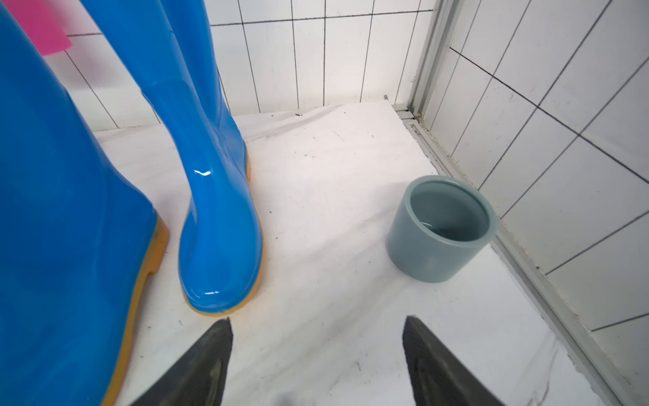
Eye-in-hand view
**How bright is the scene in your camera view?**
Brightly lit

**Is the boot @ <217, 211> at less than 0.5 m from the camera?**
yes

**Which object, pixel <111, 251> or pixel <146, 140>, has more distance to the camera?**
pixel <146, 140>

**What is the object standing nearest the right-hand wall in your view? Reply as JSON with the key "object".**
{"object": "cup"}

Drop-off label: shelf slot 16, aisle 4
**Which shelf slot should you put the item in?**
The item should go in shelf slot 16.

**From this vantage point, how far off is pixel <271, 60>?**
0.398 m

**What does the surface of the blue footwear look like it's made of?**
It looks like shiny rubber or plastic.

